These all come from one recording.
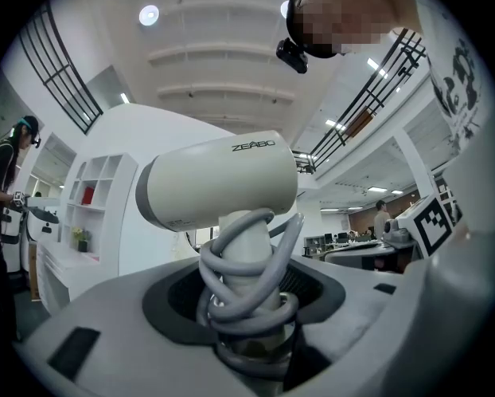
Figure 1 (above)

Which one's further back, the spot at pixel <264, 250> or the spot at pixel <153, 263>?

spot at pixel <153, 263>

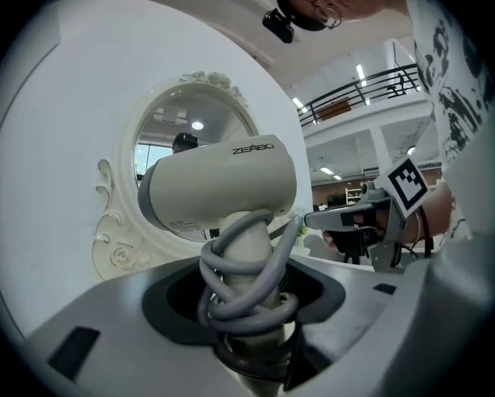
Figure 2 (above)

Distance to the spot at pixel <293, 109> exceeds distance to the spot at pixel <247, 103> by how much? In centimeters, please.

54

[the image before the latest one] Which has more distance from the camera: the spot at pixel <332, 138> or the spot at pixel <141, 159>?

spot at pixel <332, 138>

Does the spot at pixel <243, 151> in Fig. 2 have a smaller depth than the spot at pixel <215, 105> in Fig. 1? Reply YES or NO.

YES

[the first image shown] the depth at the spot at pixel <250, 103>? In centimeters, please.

405

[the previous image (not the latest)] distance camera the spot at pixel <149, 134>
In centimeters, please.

132

